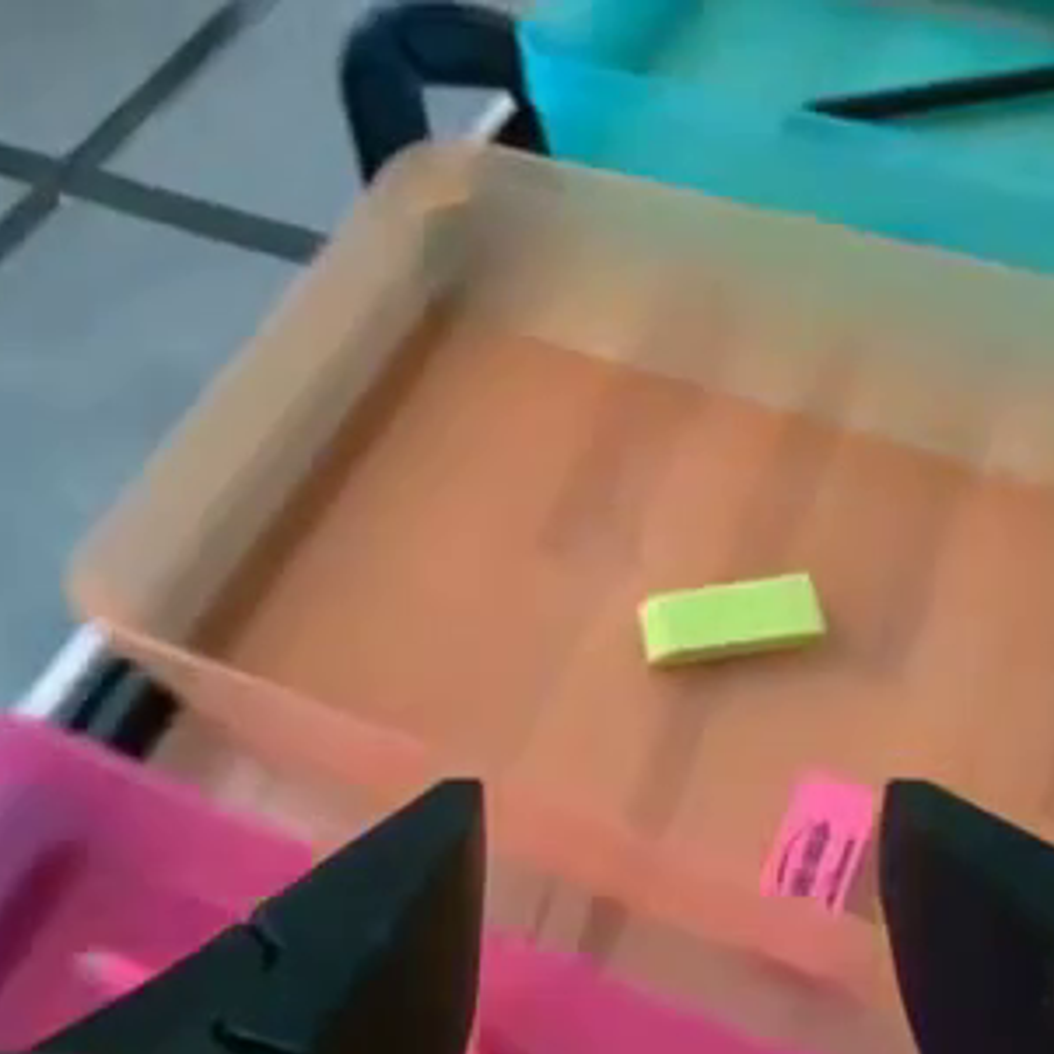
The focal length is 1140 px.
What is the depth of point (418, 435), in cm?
36.0
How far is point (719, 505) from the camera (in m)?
0.339
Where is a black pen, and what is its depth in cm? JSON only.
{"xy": [978, 89], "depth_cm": 42.4}
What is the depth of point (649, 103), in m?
0.348
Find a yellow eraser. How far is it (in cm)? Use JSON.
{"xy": [730, 621], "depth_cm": 31.0}
